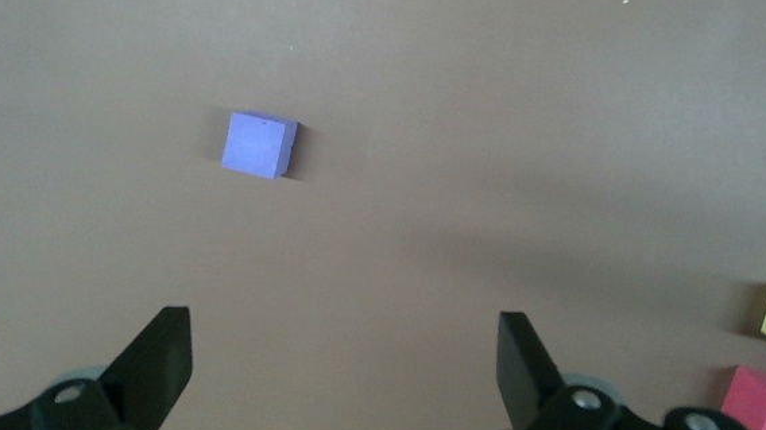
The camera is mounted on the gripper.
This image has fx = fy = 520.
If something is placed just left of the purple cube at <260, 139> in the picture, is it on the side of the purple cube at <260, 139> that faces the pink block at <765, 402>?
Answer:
No
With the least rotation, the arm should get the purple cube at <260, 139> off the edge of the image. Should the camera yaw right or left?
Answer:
Right
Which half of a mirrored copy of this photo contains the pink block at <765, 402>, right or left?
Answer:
Left
